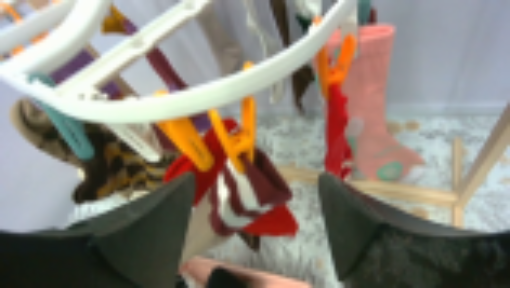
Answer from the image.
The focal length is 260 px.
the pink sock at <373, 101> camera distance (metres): 0.324
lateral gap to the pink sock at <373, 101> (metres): 0.145 to the right
